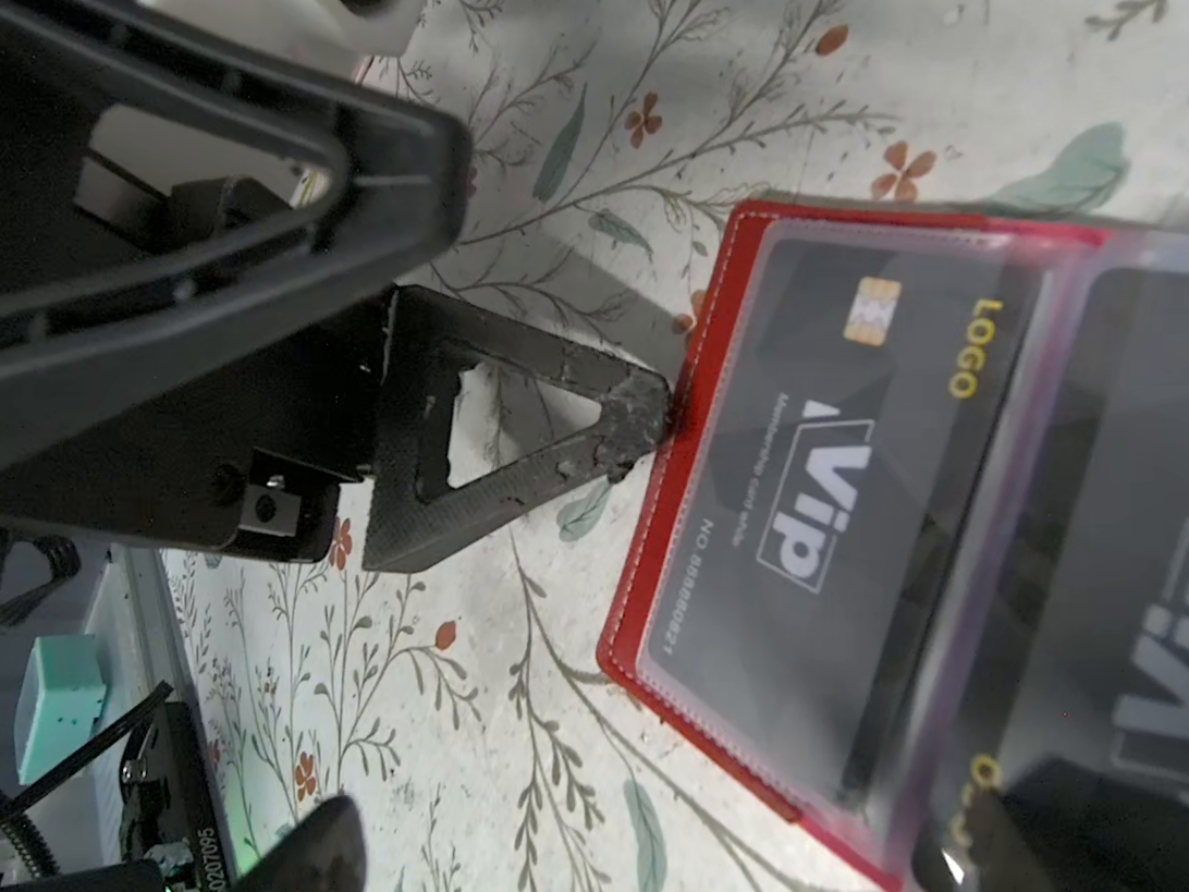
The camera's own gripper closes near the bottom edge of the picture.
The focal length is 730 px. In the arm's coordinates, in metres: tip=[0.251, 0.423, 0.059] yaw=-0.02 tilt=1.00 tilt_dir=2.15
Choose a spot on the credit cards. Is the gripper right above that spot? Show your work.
Credit cards: at (845, 485)
Spot straight below the gripper: (825, 812)
Error right in the picture ≈ 0.010 m
Error up in the picture ≈ 0.049 m
Picture right, in the arm's axes = (cos(yaw), sin(yaw)) = (cos(-0.02), sin(-0.02)) = (1.000, -0.020)
Picture up, in the arm's axes = (-sin(yaw), cos(yaw)) = (0.020, 1.000)
Move = error right * picture right + error up * picture up = 0.010 * (1.000, -0.020) + 0.049 * (0.020, 1.000) = (0.011, 0.049) m
New position = tip + move = (0.251, 0.423) + (0.011, 0.049) = (0.262, 0.472) m
Distance to move = sqrt(0.011^2 + 0.049^2) = 0.050 m
Lined up (within 0.02 m)? 0.050 >= 0.02, so no
